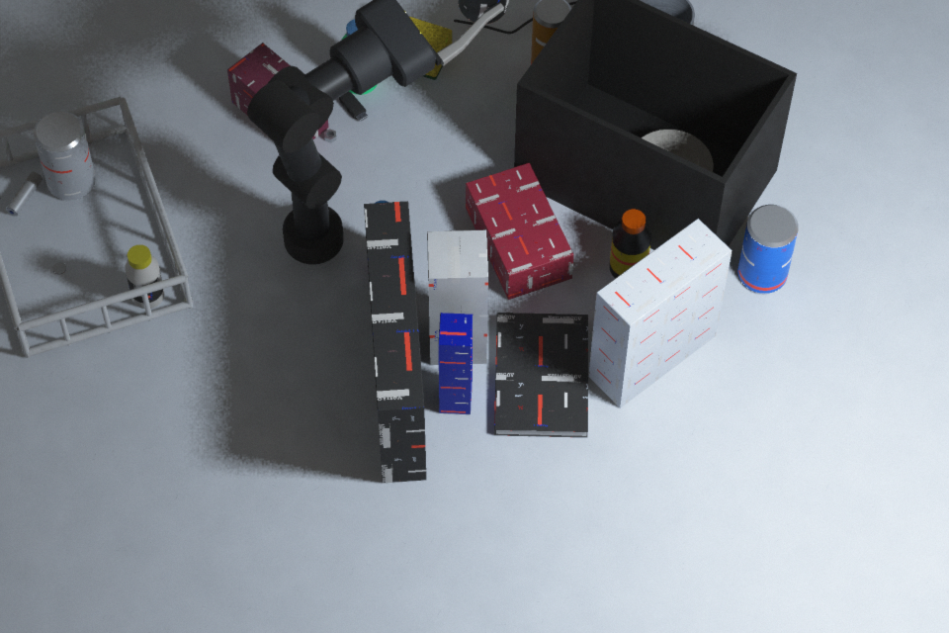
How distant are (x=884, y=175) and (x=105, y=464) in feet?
3.668

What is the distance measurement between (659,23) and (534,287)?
1.257 feet

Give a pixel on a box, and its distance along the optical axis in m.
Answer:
(455, 363), 2.834 m

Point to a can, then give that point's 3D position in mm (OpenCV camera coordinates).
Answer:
[767,248], at (375, -87, 2944)

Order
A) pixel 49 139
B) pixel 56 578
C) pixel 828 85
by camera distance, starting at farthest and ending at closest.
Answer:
pixel 828 85, pixel 49 139, pixel 56 578

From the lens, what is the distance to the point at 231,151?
315.5 cm

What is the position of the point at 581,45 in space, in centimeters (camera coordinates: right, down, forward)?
(14.4, -36.5, 309.7)

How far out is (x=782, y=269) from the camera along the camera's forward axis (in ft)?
9.826

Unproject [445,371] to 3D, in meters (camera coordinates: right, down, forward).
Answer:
(-0.036, 0.068, 2.852)

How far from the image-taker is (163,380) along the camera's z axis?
2.971 meters

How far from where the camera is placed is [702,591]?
2822 mm

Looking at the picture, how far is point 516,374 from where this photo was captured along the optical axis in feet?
9.710

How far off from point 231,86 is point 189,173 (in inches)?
5.32

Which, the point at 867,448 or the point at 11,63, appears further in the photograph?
the point at 11,63

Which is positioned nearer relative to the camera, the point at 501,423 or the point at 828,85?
the point at 501,423

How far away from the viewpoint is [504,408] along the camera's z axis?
2933mm

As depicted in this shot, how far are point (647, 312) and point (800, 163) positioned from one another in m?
0.482

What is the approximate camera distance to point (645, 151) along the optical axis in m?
2.906

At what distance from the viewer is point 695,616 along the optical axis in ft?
9.204
